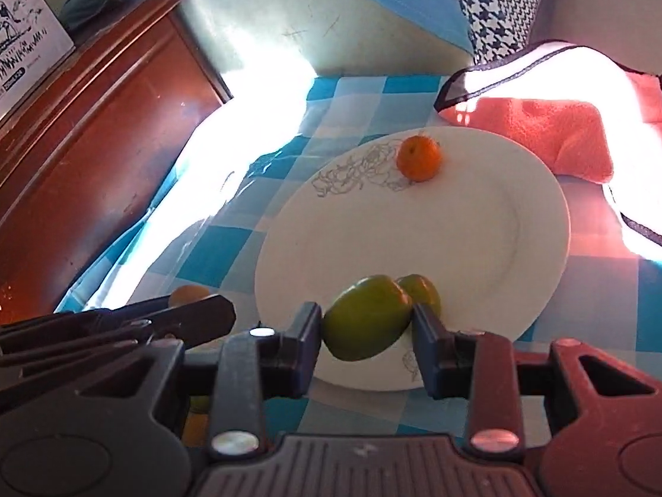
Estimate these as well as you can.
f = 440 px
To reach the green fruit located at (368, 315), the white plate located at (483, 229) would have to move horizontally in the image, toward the left.
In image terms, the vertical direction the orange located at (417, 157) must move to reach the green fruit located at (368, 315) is down.
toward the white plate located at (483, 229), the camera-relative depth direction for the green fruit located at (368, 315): farther
